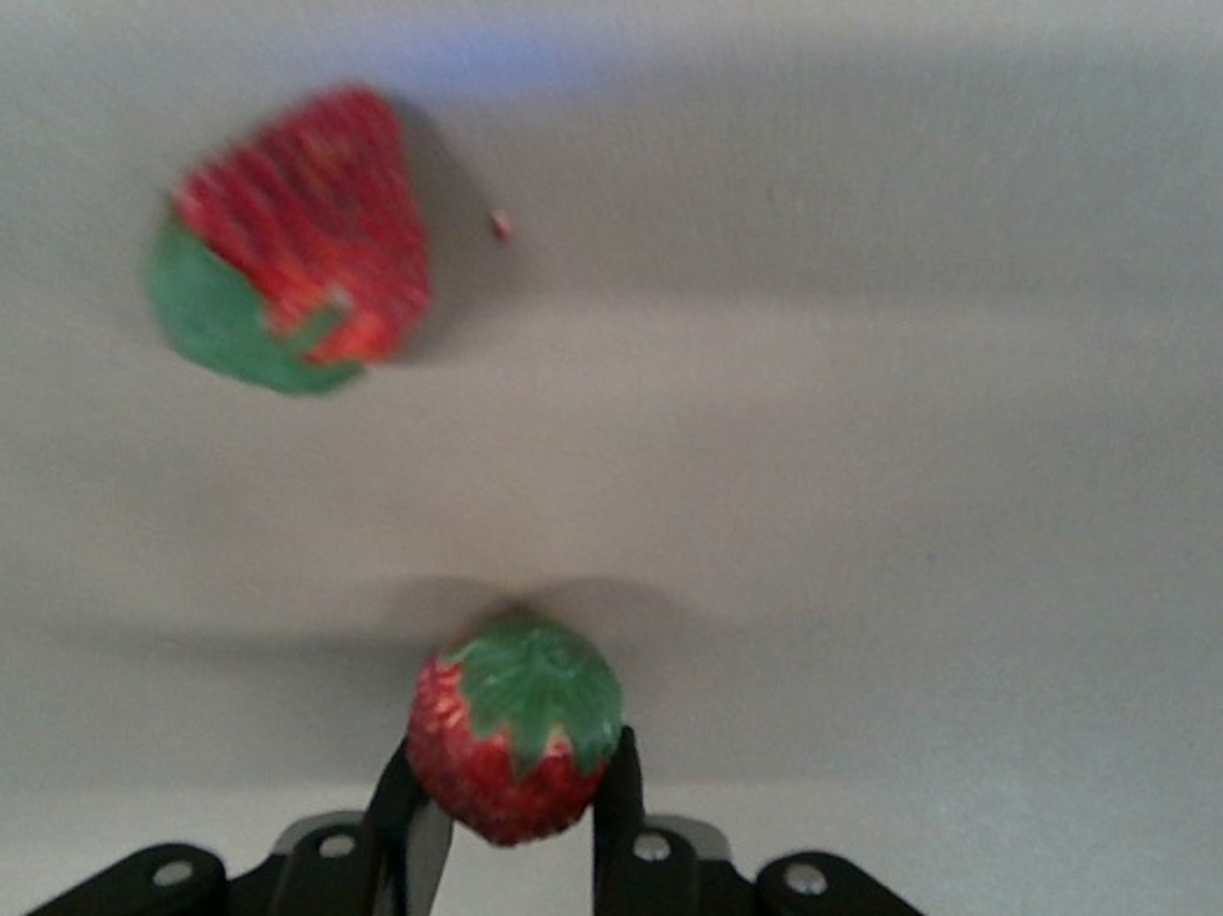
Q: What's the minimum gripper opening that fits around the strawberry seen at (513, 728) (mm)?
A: 33 millimeters
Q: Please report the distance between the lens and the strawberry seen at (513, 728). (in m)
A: 0.132 meters
